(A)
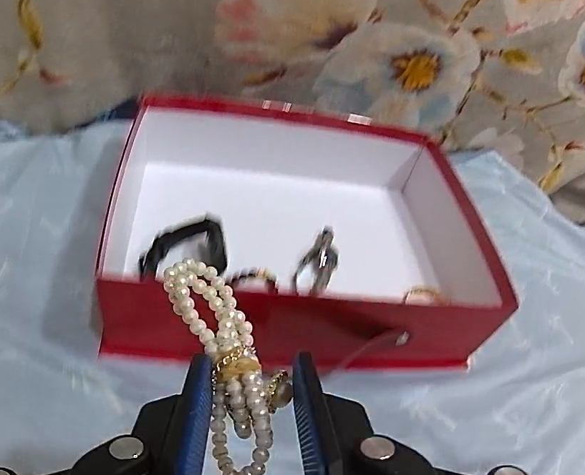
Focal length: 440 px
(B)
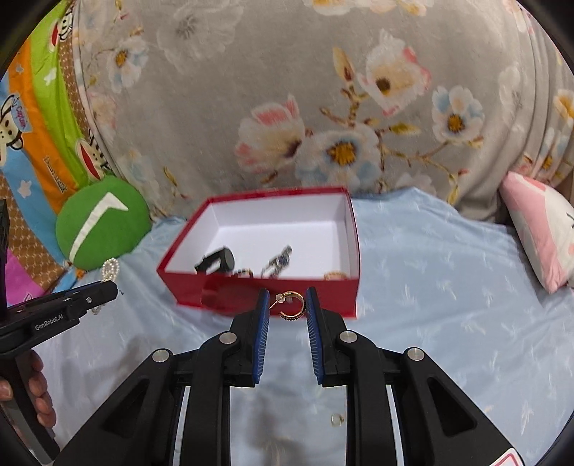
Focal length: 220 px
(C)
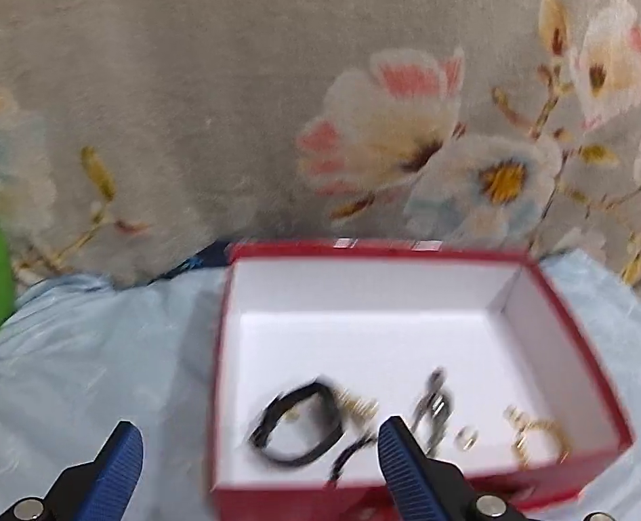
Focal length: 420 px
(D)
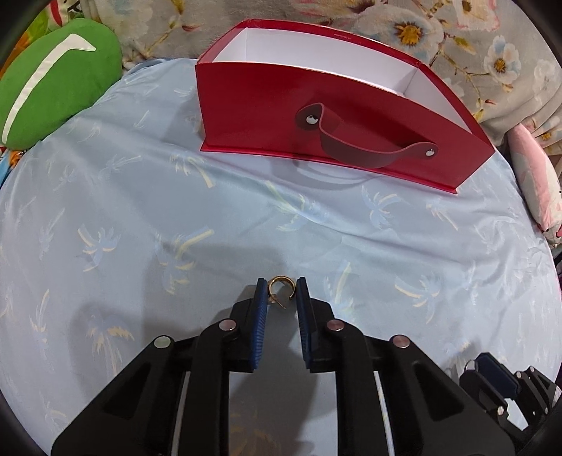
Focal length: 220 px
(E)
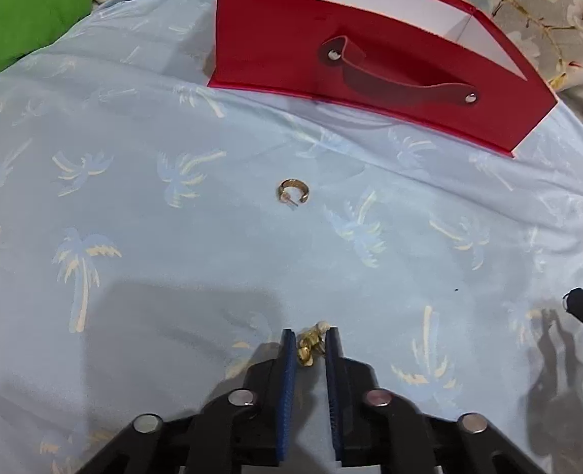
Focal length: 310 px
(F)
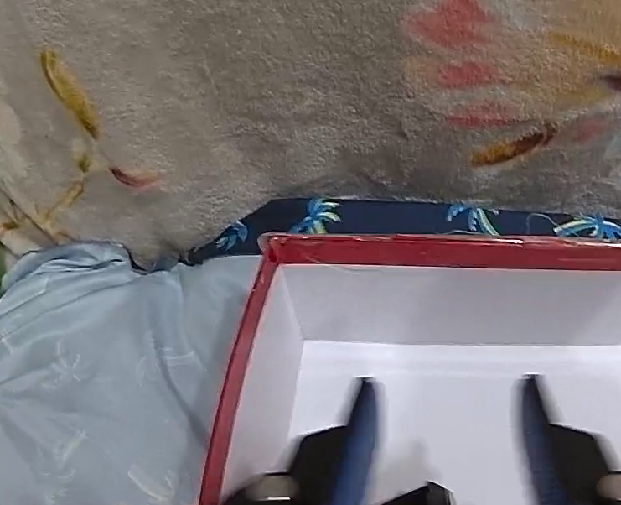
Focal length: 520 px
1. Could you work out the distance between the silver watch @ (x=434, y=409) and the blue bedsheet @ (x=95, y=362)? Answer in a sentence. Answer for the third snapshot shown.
The segment joining the silver watch @ (x=434, y=409) and the blue bedsheet @ (x=95, y=362) has a length of 13.0 in.
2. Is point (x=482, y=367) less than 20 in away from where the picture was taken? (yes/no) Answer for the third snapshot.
Yes.
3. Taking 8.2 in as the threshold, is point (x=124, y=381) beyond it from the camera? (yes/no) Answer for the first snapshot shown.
Yes.
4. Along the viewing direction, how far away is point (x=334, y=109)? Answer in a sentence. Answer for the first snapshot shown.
The estimated depth of point (x=334, y=109) from the camera is 22.6 in.
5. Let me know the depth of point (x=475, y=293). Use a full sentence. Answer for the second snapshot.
The distance between the camera and point (x=475, y=293) comes out to 11.7 in.
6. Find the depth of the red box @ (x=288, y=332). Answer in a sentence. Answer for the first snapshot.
The picture puts the red box @ (x=288, y=332) at a depth of 12.0 in.
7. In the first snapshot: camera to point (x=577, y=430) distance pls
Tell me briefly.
The distance from the camera to point (x=577, y=430) is 13.6 in.
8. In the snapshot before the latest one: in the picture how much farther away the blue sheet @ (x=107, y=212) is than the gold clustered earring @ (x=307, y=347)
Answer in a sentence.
The blue sheet @ (x=107, y=212) sits deeper in the scene than the gold clustered earring @ (x=307, y=347), by 1.0 in.
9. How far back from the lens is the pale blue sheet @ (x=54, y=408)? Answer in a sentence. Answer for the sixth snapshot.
Relative to the camera, the pale blue sheet @ (x=54, y=408) sits at a depth of 12.2 in.
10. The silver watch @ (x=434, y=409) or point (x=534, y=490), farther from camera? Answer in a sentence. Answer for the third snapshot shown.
Ranking the silver watch @ (x=434, y=409) and point (x=534, y=490) by depth, the farther comes out as the silver watch @ (x=434, y=409).
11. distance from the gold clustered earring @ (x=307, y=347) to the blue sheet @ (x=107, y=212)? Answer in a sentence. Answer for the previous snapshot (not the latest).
In the real scene, the gold clustered earring @ (x=307, y=347) and the blue sheet @ (x=107, y=212) are separated by 5.1 in, point to point.
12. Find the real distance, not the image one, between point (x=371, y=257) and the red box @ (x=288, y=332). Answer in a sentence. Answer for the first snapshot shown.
distance from point (x=371, y=257) to the red box @ (x=288, y=332) is roughly 6.8 in
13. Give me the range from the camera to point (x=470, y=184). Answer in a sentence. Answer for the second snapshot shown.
Seen from the camera, point (x=470, y=184) lies at a depth of 16.7 in.
